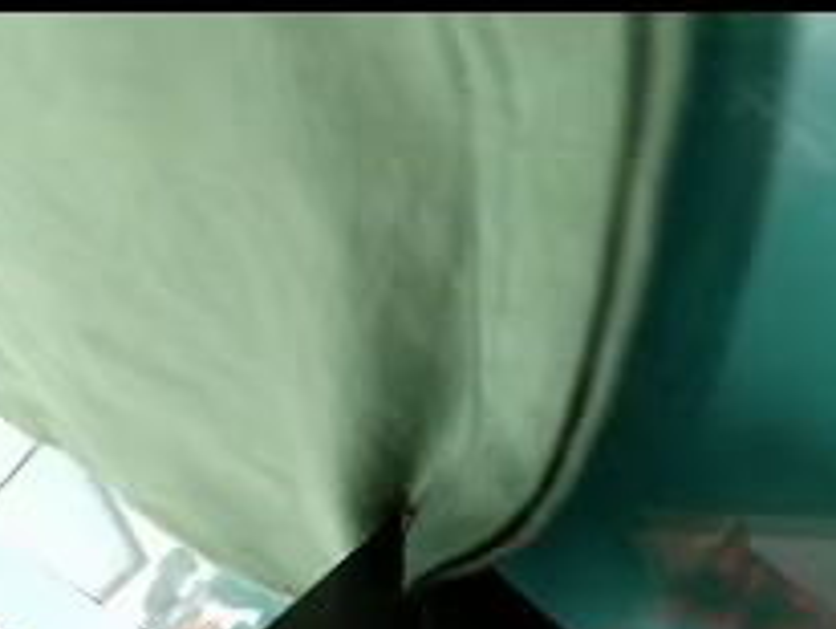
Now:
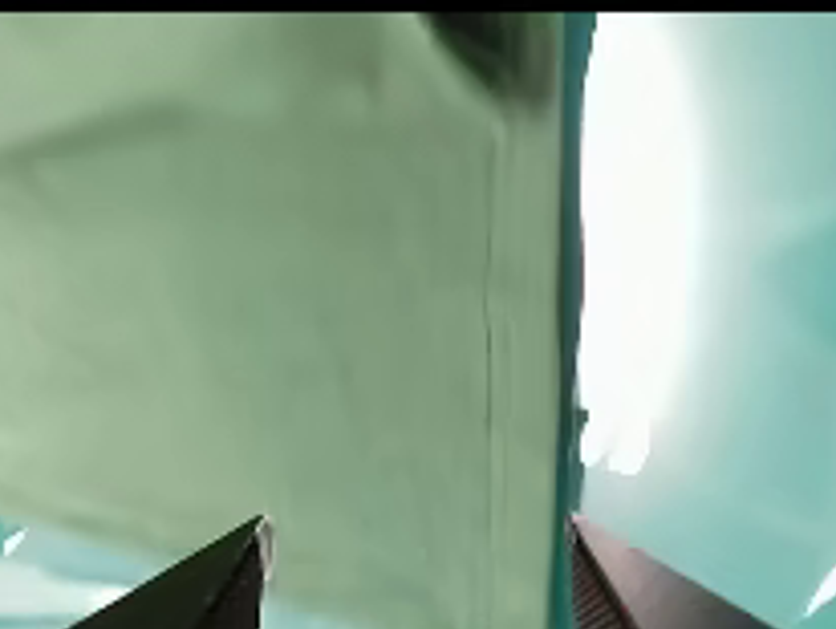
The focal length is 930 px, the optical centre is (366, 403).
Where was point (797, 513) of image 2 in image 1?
out of view
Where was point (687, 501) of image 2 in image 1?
out of view
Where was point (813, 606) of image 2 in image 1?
out of view
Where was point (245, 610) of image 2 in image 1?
on the gripper
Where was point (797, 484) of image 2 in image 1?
out of view
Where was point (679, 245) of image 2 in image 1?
out of view
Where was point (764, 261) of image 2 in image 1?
out of view
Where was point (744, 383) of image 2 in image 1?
out of view
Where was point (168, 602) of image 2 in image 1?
on the gripper
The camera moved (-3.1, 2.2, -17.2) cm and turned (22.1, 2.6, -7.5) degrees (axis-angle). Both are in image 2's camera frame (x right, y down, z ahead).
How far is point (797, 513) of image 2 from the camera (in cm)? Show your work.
In image 1: out of view, so can't triangulate
Depth ≈ 24.2 cm
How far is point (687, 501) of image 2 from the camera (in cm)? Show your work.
In image 1: out of view, so can't triangulate
Depth ≈ 26.0 cm
